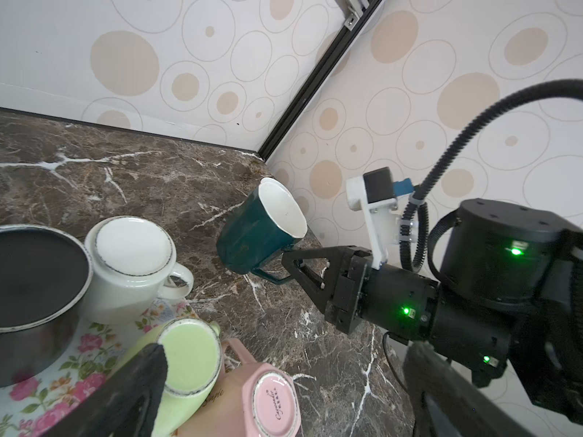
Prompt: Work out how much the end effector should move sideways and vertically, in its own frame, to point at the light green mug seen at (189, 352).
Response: left: 7.6 cm, down: 9.2 cm

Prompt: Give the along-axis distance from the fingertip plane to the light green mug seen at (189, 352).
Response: around 6.8 cm

